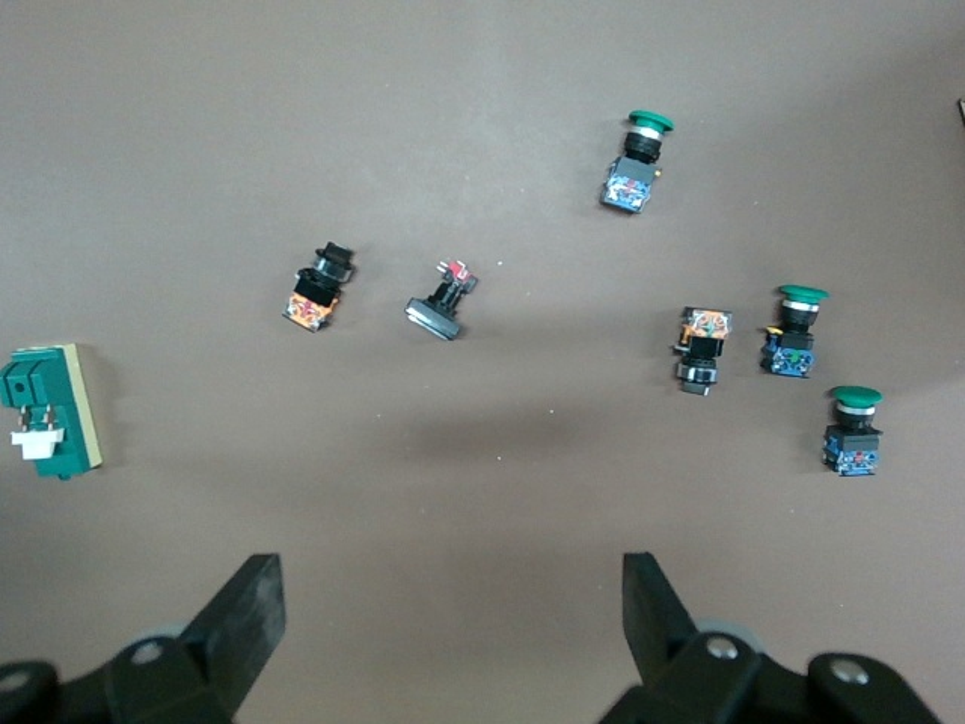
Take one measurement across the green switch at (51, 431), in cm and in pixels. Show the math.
Actual size ≈ 12.5 cm
Edge pixels: (32, 348), (62, 479)
Size in the image = √((62 − 32)² + (479 − 348)²) = 134 px
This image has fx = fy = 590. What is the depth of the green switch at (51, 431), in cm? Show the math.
Distance from the camera = focal length × actual size ÷ size in the image = 590 × 12.5 ÷ 134 = 55.0 cm
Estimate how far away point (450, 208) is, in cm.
51.6
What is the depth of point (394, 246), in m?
0.523
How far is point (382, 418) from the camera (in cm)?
55.5
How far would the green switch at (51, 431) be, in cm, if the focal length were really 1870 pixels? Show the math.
Distance from the camera = focal length × actual size ÷ size in the image = 1870 × 12.5 ÷ 134 = 174.4 cm
